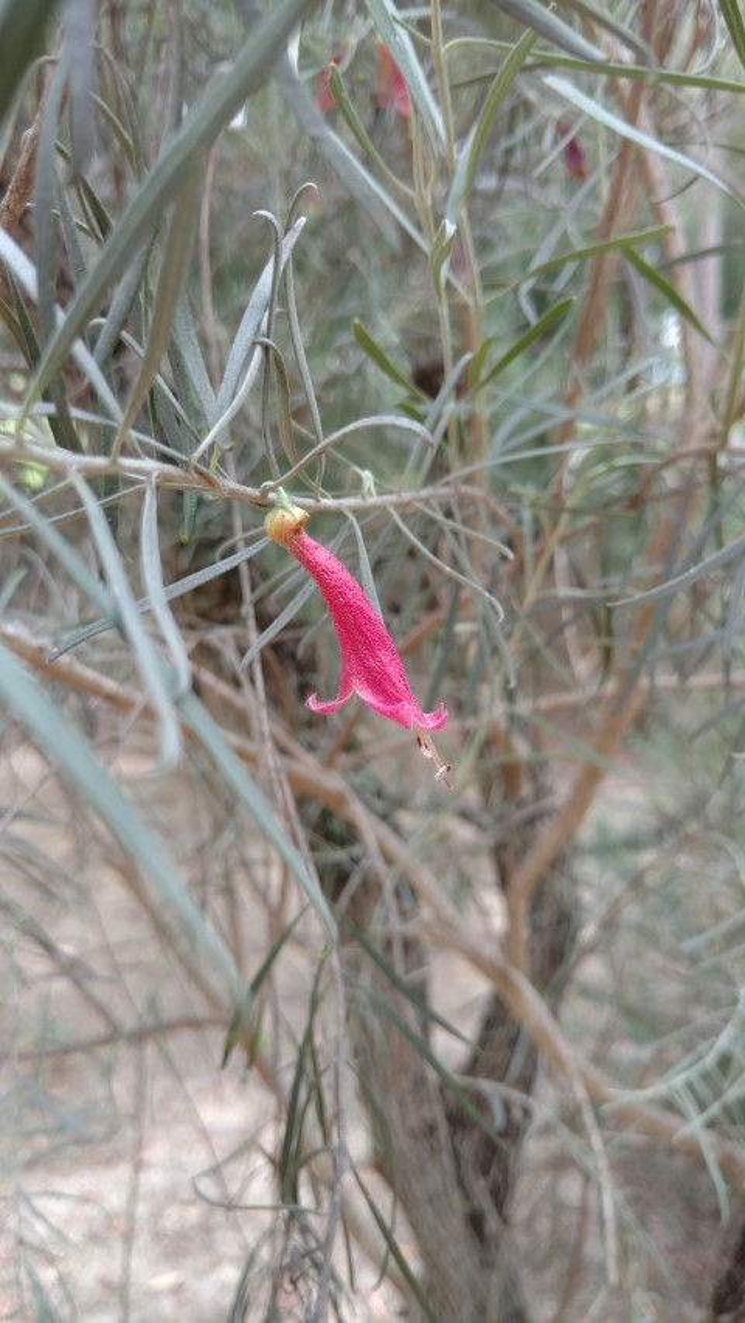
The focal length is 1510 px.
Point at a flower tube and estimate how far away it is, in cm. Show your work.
Pixel: (357, 636)
Edges: (280, 497), (447, 782)
Apparent size = sqrt((447 - 280)**2 + (782 - 497)**2) = 330 px
Physical size ~ 3.5 cm
Depth = focal length * physical size / apparent size = 1510 * 3.5 / 330 = 16.0 cm
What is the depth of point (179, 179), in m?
0.105
